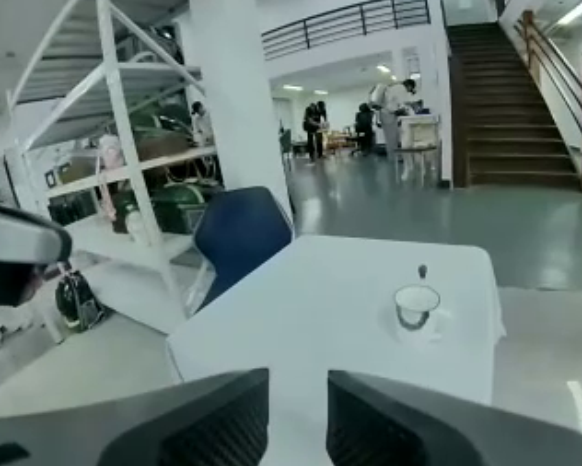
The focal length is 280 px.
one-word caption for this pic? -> Workshop
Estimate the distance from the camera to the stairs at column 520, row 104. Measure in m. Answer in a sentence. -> It's 2.80 meters away.
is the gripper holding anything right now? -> No, the jaws are open with nothing between them.
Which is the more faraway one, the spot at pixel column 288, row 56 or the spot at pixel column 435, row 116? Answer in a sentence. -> The spot at pixel column 288, row 56 is the more distant one.
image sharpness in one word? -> Soft
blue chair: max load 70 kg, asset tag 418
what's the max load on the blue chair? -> The blue chair's max load is 70 kg.
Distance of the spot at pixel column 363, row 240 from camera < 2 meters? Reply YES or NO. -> YES
